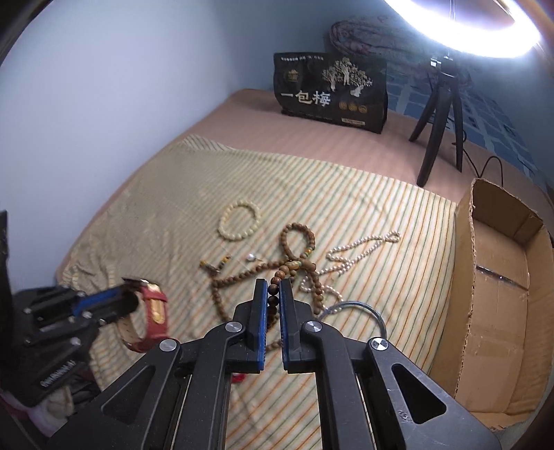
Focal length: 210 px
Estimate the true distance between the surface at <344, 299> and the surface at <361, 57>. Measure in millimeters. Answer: The distance is about 379 mm.
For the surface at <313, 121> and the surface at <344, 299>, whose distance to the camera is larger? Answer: The surface at <313, 121> lies farther out.
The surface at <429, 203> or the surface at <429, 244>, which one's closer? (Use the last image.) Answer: The surface at <429, 244>, by the look of it.
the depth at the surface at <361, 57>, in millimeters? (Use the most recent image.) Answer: Depth: 254 mm.
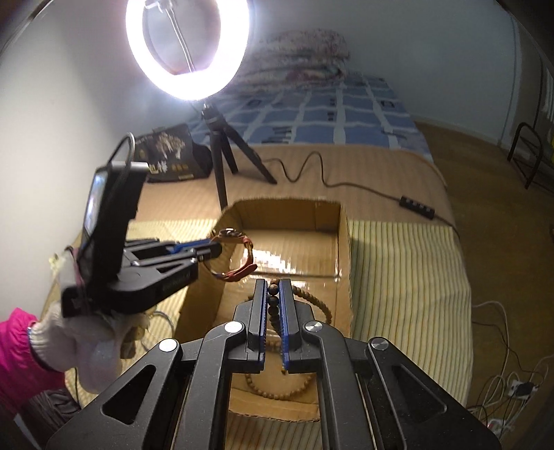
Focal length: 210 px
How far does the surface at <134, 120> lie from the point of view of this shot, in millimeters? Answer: Somewhere near 636 mm.
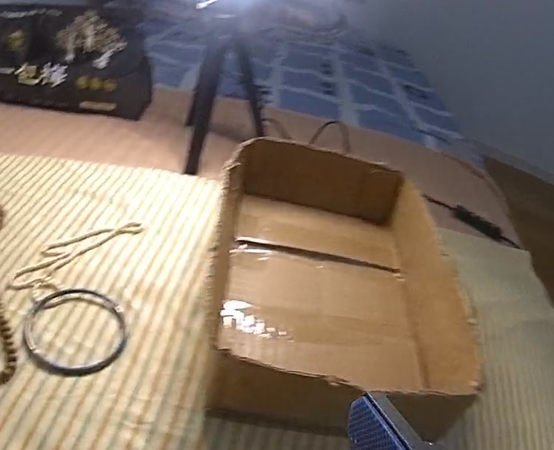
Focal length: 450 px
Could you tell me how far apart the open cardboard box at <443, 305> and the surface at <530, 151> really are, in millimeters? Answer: About 1814 mm apart.
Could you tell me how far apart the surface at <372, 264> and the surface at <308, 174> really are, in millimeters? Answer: Somewhere around 108 mm.
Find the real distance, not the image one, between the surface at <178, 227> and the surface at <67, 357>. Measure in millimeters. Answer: Around 165 mm, point to point.
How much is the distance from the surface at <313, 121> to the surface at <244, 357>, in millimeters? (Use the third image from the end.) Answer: 443 mm or so.
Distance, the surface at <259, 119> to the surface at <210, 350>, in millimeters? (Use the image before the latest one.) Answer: About 777 mm.
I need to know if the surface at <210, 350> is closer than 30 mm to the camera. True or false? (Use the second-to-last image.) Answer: False.
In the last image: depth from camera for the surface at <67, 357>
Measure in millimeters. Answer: Around 256 mm.
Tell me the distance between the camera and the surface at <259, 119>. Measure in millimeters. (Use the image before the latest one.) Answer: It's 699 mm away.
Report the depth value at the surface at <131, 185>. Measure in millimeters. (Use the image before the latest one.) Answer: 116 mm or so.
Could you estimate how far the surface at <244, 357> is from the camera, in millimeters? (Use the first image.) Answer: Looks like 64 mm.
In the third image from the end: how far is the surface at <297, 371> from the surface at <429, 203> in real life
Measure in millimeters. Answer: Straight line: 276 mm.
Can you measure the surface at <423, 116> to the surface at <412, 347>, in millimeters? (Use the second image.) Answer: About 1636 mm.
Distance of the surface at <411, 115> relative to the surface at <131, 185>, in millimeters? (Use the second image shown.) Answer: Roughly 1713 mm in a straight line.
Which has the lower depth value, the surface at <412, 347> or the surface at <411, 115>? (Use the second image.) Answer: Should be the surface at <412, 347>.
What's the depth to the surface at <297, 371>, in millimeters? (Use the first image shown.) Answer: It's roughly 66 mm from the lens.
